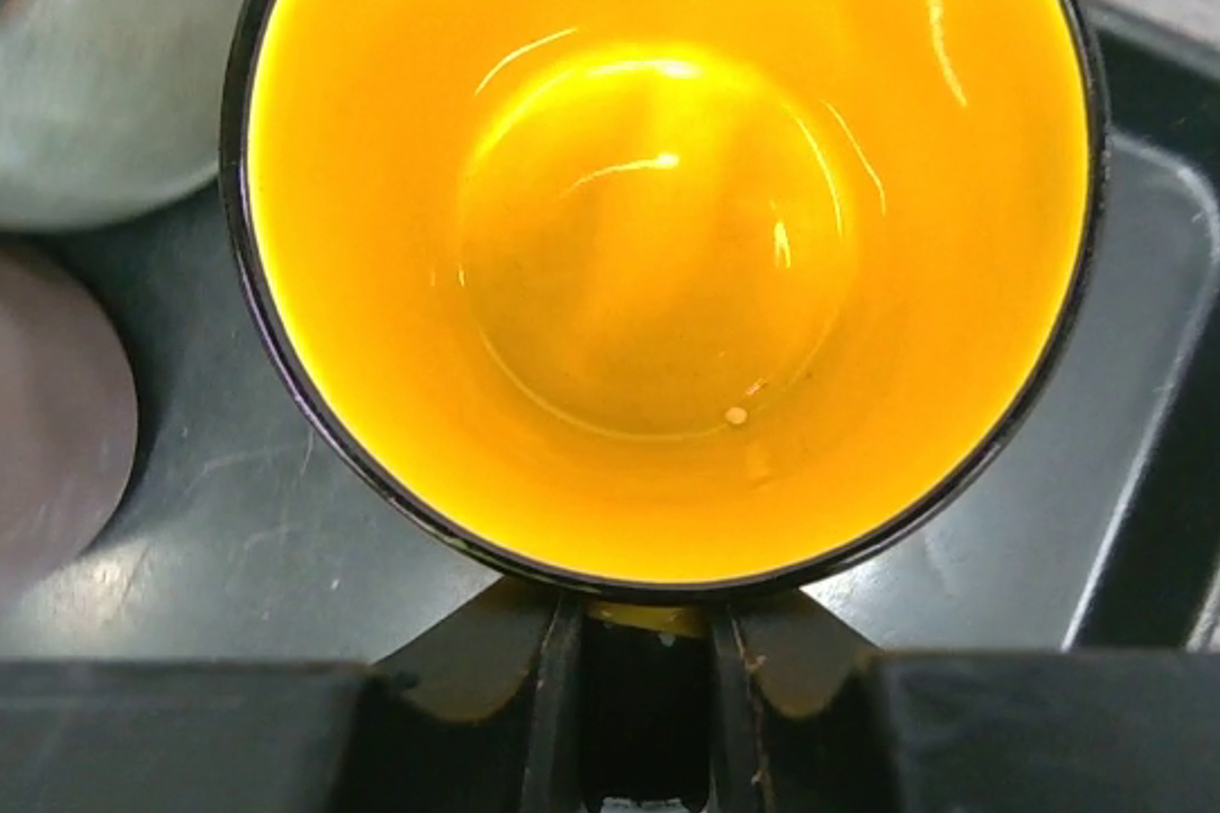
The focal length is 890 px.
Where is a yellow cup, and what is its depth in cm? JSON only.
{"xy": [660, 190], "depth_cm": 12.8}
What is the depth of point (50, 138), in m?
0.125
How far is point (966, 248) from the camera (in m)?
0.102
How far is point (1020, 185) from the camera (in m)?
0.093
